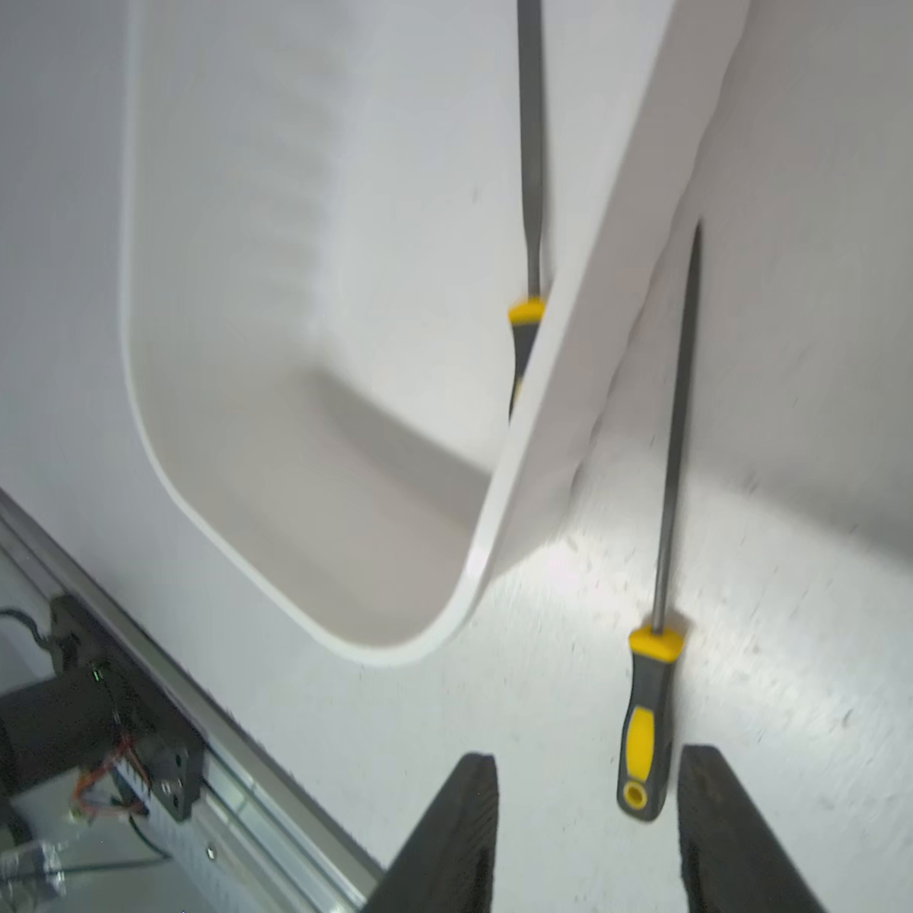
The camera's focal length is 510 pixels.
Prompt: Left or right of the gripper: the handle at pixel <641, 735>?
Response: right

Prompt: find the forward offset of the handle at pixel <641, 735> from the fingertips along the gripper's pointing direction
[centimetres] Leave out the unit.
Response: 5.3

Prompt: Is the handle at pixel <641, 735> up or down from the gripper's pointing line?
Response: down

